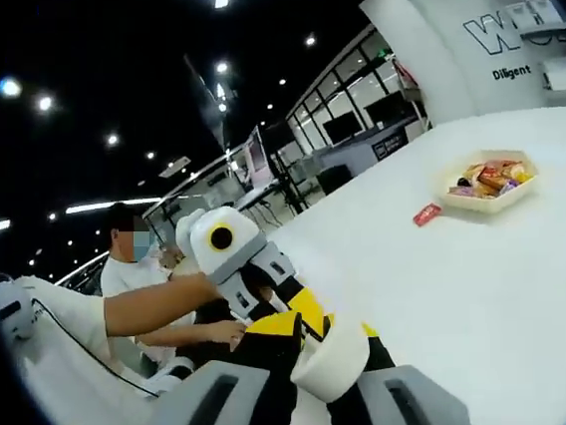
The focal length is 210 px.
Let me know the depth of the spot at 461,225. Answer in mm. Estimated at 212 mm.
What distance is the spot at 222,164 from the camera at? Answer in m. I'd estimate 4.894 m.
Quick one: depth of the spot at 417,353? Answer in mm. It's roughly 121 mm from the lens.
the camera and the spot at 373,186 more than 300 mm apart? yes
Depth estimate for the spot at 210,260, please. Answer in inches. 7.9 in or so.
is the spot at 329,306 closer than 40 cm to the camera yes
